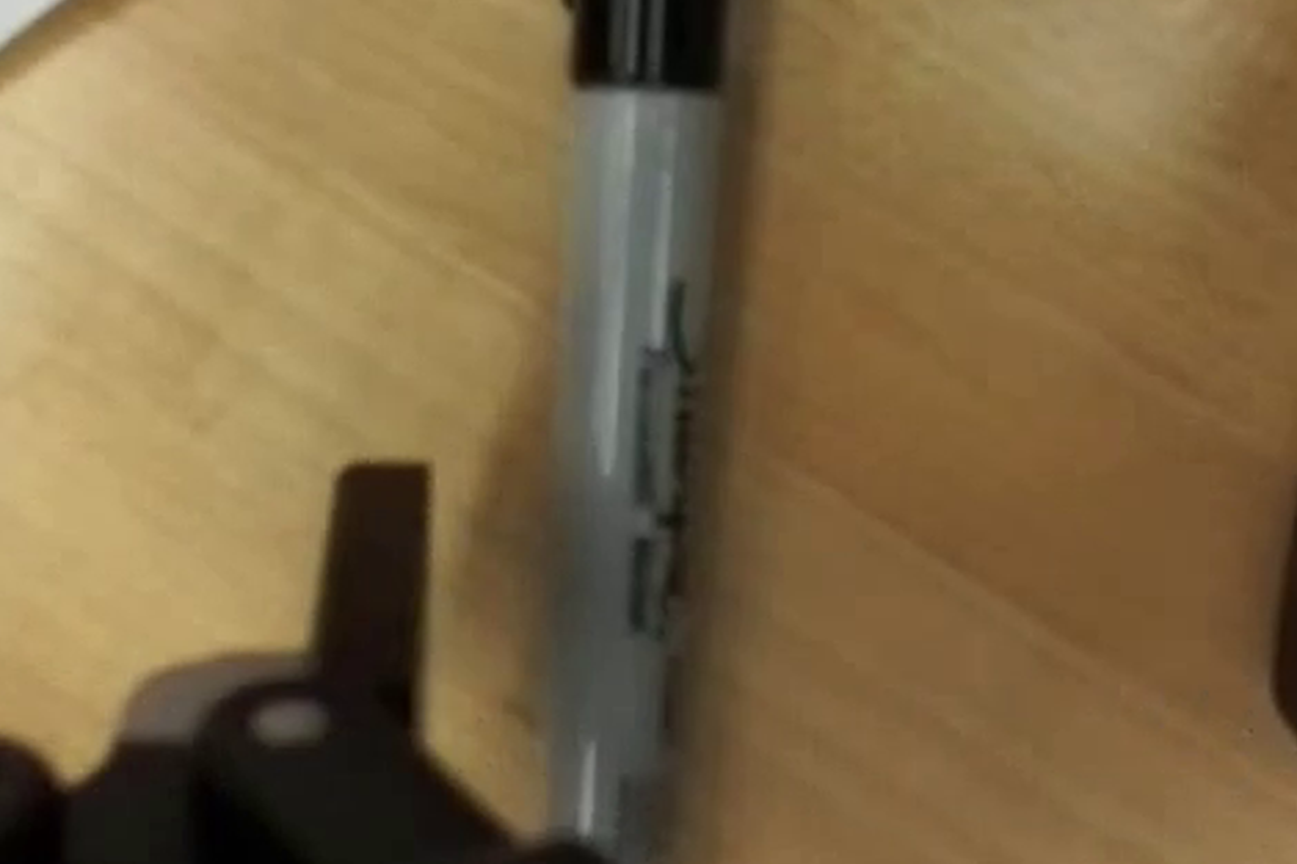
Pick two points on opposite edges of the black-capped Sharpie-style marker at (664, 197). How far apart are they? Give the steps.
Physical span ~ 1.3 cm
Edges: (569, 195), (726, 199)
Span in pixels = sqrt((726 - 569)**2 + (199 - 195)**2) = 157 px
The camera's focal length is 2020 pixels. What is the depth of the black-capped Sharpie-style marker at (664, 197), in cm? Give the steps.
Distance from the camera = focal length * physical span / span in pixels = 2020 * 1.3 / 157 = 16.7 cm
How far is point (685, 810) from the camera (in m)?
0.181
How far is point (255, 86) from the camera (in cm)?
18.1
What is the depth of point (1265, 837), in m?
0.174
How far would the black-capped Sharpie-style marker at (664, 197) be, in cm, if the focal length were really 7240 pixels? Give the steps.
Distance from the camera = focal length * physical span / span in pixels = 7240 * 1.3 / 157 = 59.9 cm
